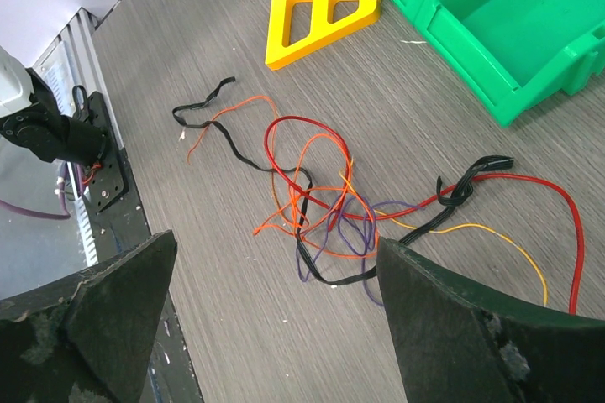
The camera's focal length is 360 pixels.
the green compartment tray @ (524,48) sideways distance from gripper = 19.9 centimetres to the right
